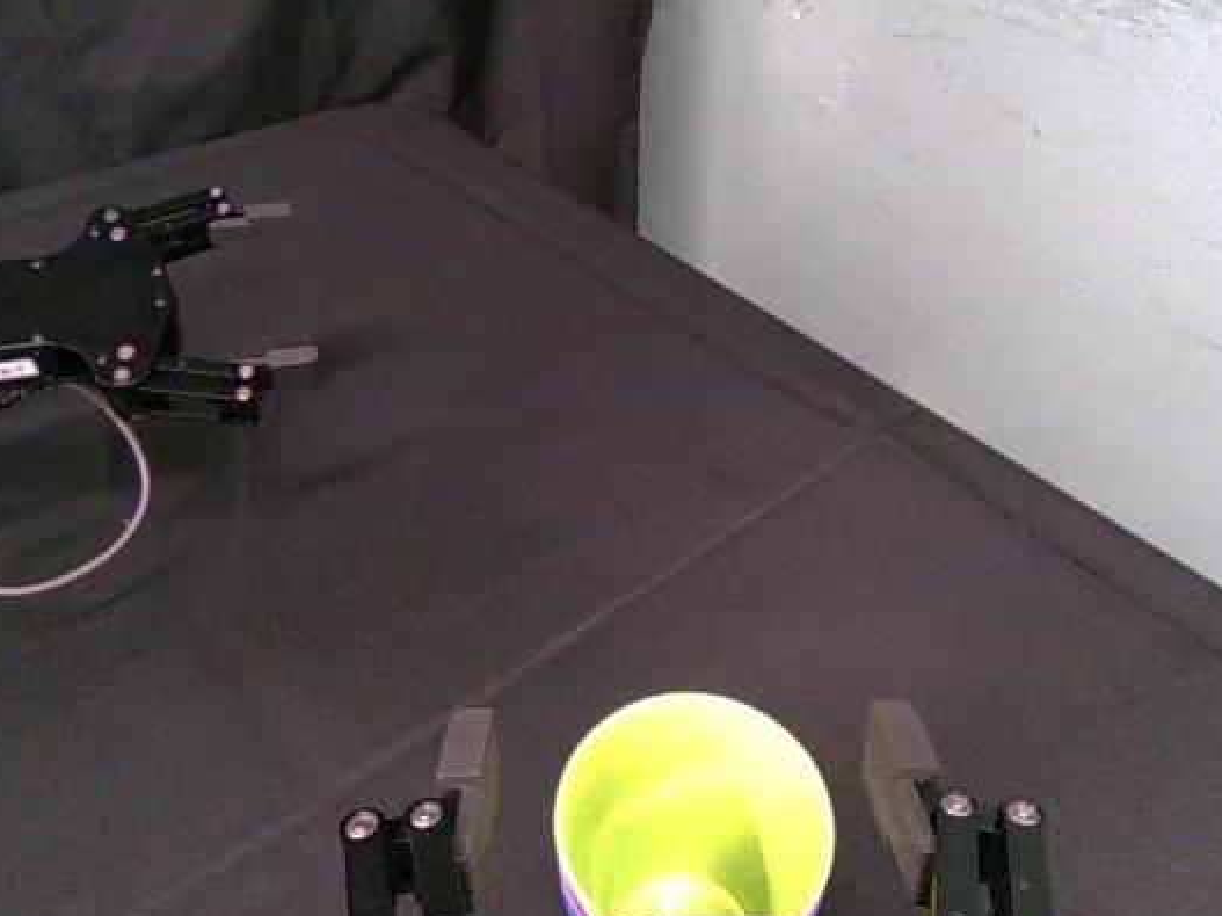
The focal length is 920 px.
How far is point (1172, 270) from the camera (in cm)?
60.8
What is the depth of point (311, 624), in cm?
37.9
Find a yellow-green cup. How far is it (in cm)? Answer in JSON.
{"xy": [694, 808], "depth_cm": 25.9}
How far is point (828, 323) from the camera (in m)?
0.910
